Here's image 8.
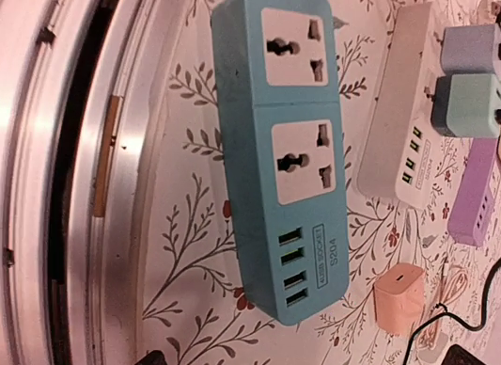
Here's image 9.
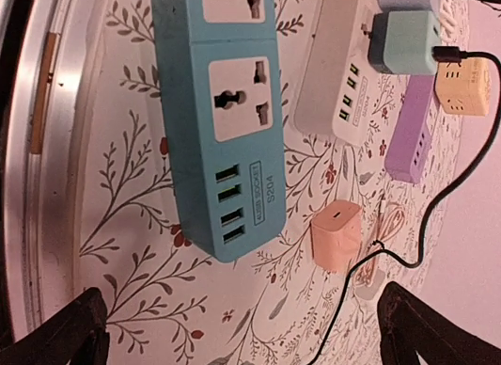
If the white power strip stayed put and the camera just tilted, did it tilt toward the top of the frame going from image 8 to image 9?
no
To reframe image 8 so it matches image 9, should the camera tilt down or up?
down
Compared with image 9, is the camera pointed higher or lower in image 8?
higher
